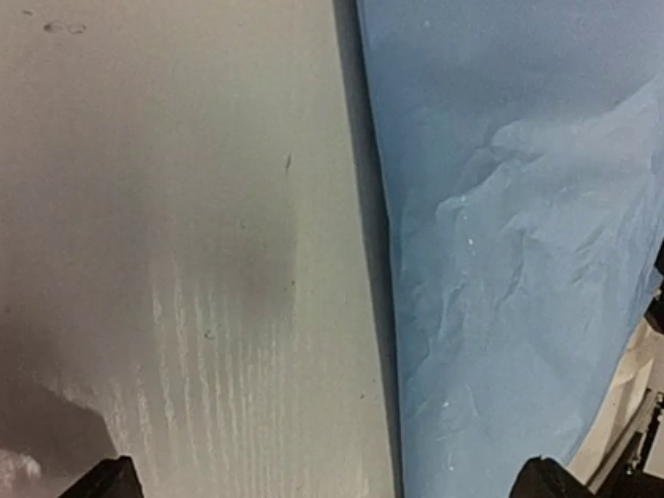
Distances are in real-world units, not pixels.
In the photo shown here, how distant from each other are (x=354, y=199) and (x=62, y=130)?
0.07 metres

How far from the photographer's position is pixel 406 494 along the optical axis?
0.18 meters

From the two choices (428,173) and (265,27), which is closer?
(265,27)

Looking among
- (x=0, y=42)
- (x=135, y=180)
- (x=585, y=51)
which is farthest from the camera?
(x=585, y=51)

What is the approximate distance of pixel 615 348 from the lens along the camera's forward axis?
18.2 centimetres

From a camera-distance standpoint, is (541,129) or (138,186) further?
(541,129)

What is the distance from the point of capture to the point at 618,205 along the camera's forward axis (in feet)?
0.46

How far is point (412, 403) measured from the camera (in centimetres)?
15.9

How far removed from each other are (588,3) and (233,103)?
0.09 metres

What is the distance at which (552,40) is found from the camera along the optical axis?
116 millimetres

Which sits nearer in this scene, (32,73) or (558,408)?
(32,73)

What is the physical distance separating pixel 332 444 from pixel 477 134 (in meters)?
0.10

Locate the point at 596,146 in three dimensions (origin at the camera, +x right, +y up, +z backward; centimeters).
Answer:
(6.9, 2.6, -12.8)

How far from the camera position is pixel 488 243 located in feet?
0.44

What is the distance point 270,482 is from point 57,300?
0.260 ft

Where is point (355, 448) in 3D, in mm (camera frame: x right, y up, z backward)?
(7, -62, -161)

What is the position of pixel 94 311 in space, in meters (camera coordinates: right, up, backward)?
(-0.043, -0.012, -0.092)

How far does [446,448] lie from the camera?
168 mm

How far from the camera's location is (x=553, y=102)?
12.1 cm

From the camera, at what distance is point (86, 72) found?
81 mm

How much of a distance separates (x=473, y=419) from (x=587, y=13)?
125 mm

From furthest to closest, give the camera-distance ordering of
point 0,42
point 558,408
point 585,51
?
1. point 558,408
2. point 585,51
3. point 0,42

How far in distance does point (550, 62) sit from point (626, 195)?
49mm
